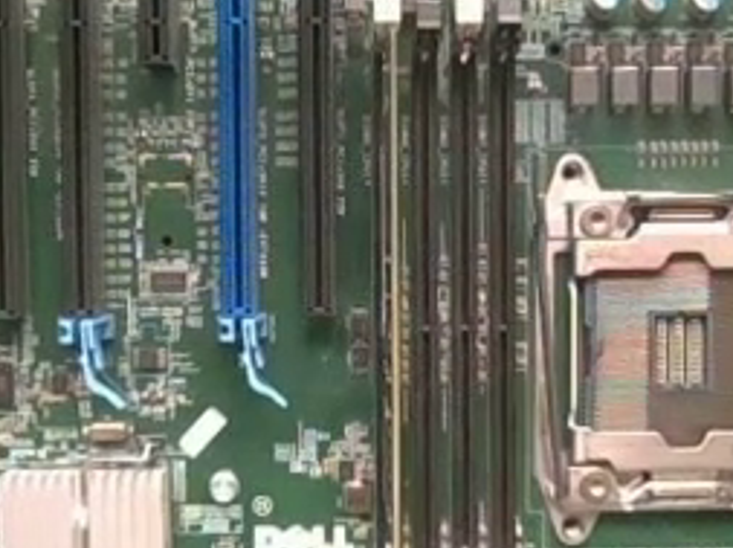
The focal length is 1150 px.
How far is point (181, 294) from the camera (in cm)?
30.5
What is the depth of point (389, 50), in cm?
29.1
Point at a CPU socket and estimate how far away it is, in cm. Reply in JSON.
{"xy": [679, 308], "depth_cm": 30.3}
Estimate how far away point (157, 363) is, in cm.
30.5
